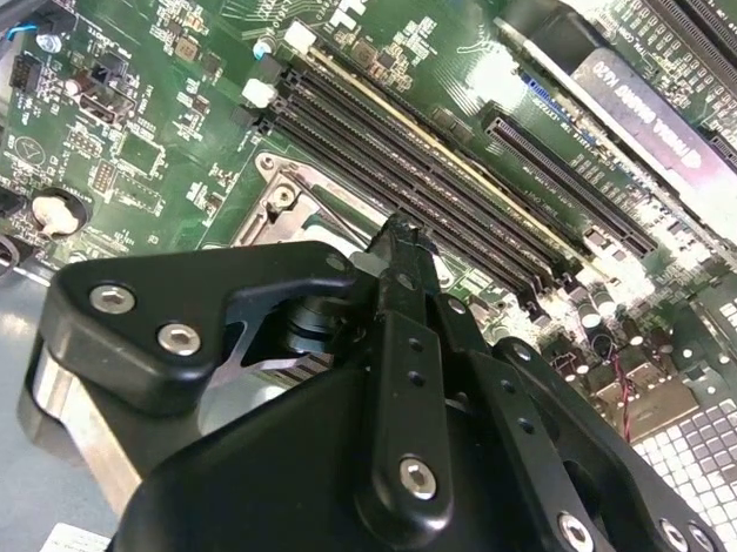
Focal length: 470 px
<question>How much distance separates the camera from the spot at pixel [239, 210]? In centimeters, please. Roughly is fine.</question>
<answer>Looks like 20 cm.</answer>
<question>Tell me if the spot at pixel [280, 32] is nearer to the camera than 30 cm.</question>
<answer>yes</answer>
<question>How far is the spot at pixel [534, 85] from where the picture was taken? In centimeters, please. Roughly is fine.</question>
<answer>16 cm from the camera.</answer>
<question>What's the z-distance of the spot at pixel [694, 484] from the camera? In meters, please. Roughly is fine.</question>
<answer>The spot at pixel [694, 484] sits about 0.19 m away.</answer>
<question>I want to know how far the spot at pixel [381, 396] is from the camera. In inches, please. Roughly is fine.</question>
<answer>Somewhere near 3 in.</answer>
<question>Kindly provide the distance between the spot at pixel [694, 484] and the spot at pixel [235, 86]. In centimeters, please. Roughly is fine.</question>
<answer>They're about 24 cm apart.</answer>
